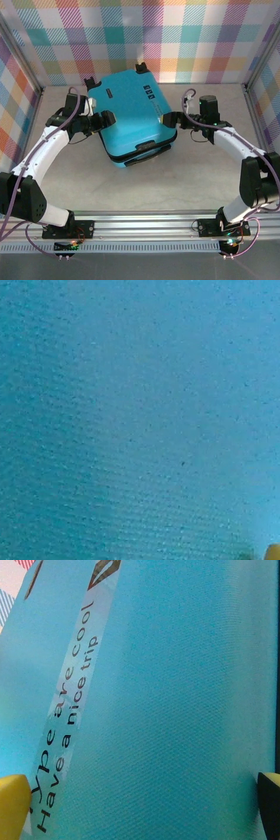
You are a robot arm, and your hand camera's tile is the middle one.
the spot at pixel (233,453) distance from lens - 0.11 m
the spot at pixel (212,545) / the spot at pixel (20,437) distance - 0.05 m
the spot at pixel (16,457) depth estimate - 0.09 m
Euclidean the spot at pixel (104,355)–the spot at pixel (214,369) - 0.03 m
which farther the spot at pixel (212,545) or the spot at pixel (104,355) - the spot at pixel (212,545)
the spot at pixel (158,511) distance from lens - 0.11 m
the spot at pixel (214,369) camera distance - 0.11 m
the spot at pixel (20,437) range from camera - 0.09 m
